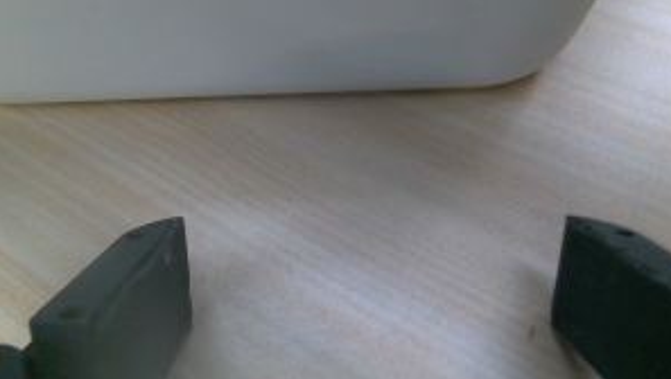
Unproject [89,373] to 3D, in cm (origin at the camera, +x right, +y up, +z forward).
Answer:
(-3.1, -2.3, 5.9)

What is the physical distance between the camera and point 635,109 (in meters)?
0.13

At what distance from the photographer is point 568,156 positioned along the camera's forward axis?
0.411 feet

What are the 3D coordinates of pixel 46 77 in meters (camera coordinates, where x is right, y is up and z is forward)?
(-0.070, 0.027, 0.119)

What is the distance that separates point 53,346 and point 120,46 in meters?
0.07

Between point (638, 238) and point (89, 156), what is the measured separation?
0.12 meters

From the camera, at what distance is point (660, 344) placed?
0.07 m

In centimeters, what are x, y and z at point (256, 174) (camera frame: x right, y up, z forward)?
(-2.0, 0.4, 12.2)

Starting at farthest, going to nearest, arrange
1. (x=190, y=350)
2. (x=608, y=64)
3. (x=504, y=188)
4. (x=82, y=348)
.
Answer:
(x=608, y=64), (x=504, y=188), (x=190, y=350), (x=82, y=348)

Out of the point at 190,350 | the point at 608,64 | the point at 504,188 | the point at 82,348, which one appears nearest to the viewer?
the point at 82,348

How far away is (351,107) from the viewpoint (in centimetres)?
13.4

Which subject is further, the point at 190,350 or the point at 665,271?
the point at 190,350

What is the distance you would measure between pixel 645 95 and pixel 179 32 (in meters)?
0.12

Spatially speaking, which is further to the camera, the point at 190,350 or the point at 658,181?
the point at 658,181

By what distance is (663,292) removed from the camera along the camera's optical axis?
0.07 meters

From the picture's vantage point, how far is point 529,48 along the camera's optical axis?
0.391 feet

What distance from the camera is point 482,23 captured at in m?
0.11

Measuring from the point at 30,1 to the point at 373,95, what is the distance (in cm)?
8.1

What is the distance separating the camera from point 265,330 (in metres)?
0.10

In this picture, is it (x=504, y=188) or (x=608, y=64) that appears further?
(x=608, y=64)

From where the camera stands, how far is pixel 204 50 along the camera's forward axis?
0.11m

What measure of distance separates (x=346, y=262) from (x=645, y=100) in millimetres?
95
